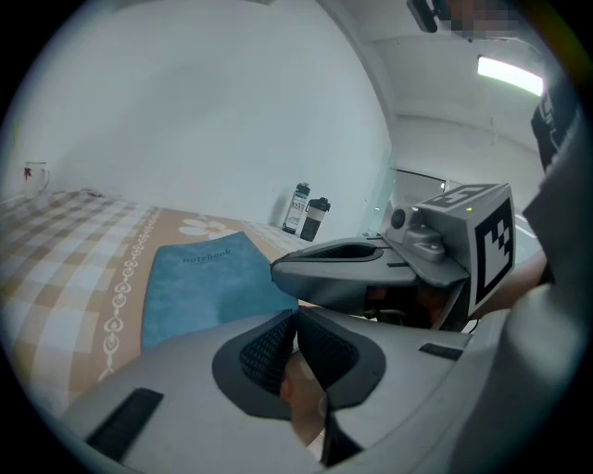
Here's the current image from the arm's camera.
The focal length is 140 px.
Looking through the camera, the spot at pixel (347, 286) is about 8 centimetres away.
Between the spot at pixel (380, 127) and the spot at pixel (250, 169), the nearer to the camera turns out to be the spot at pixel (250, 169).
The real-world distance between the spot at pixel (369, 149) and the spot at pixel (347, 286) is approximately 167 centimetres.
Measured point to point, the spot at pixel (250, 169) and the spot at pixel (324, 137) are 55 centimetres apart.
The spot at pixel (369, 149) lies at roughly 125 centimetres from the camera.
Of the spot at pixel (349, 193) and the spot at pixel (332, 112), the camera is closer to the spot at pixel (332, 112).
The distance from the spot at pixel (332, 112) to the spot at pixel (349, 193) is 71 centimetres.
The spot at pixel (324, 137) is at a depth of 76 centimetres.
